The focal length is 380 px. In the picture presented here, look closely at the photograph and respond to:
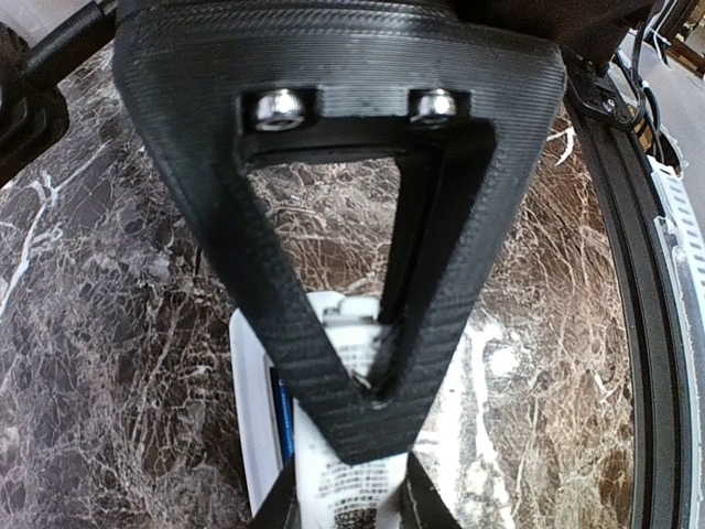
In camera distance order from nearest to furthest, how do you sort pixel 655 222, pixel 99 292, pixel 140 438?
pixel 140 438
pixel 99 292
pixel 655 222

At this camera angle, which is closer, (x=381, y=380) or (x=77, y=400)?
(x=381, y=380)

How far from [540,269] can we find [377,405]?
15.3 centimetres

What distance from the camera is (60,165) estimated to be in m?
0.18

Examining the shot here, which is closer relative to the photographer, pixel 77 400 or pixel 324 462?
pixel 324 462

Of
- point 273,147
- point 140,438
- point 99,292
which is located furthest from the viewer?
point 99,292

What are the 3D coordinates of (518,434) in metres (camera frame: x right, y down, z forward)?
(0.076, 0.073, 0.141)

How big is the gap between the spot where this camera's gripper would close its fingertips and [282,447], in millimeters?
32

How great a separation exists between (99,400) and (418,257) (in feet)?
0.46

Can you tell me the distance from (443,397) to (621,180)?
0.22 metres

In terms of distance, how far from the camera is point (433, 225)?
63mm

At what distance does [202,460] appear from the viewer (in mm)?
125

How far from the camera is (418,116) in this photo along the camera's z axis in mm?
46

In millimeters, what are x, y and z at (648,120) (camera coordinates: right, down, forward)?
(285, -136, 254)

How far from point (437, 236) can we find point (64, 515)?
0.577 ft

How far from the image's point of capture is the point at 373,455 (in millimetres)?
65

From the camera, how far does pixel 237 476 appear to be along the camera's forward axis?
0.12m

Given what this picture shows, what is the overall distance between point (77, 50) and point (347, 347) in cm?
7.7

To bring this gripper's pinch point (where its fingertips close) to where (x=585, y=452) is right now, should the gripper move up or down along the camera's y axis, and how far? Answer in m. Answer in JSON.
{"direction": "down", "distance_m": 0.034}

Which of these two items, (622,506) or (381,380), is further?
(622,506)

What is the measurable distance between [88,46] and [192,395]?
0.12 metres

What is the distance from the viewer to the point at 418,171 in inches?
2.94

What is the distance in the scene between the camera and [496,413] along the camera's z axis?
0.475 feet

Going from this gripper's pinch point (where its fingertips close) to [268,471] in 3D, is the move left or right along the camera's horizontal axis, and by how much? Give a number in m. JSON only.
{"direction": "left", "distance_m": 0.028}

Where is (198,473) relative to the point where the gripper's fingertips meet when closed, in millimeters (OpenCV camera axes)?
(-58, 25, 30)

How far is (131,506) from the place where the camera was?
112 millimetres

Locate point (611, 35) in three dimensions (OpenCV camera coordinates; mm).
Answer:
(238, -204, 232)
